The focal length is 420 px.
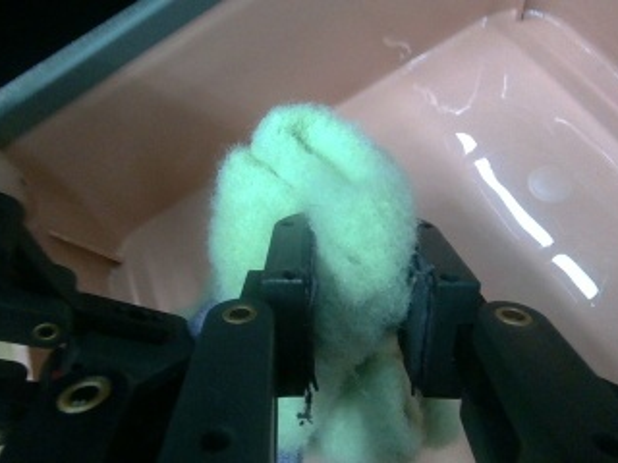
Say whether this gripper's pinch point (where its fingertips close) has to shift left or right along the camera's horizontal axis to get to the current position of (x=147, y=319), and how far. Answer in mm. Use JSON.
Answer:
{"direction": "left", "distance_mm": 47}

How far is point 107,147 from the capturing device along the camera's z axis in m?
0.169

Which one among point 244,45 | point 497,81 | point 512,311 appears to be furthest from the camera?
point 497,81

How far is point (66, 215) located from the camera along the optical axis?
0.600ft

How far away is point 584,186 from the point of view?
16.0 centimetres

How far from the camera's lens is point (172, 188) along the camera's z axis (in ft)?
0.661

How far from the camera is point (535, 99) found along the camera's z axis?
0.175 meters

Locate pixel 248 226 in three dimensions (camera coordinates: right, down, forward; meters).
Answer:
(-0.013, -0.001, 0.092)

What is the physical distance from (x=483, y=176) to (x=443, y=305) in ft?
0.371

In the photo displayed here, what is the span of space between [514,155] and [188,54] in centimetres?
13.4

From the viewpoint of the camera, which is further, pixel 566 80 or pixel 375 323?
pixel 566 80

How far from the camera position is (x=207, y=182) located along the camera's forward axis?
0.208 metres

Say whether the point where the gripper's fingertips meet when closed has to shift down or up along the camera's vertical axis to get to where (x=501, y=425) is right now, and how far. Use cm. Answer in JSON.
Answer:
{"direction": "down", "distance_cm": 2.1}

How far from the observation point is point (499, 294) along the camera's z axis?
0.513ft

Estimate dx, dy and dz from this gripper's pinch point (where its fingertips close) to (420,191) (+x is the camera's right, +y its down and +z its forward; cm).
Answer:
(3.8, -2.3, 6.5)

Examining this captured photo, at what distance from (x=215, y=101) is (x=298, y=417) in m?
0.131

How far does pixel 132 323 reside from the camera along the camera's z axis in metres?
0.093

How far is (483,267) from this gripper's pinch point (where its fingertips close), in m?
0.076

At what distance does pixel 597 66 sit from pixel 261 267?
0.170 metres

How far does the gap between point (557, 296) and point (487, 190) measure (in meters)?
0.048

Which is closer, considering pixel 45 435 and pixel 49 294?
pixel 45 435

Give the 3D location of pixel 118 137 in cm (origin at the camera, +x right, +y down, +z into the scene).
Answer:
(-7.6, -3.8, 16.8)

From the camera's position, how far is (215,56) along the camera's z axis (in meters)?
0.157

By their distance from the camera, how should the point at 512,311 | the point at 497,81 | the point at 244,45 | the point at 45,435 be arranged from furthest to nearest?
the point at 497,81 > the point at 244,45 > the point at 512,311 > the point at 45,435

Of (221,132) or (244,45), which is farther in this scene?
(221,132)

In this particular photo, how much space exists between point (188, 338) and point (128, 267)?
0.407 ft

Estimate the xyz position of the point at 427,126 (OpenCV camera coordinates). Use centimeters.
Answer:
(5.3, -4.7, 18.5)
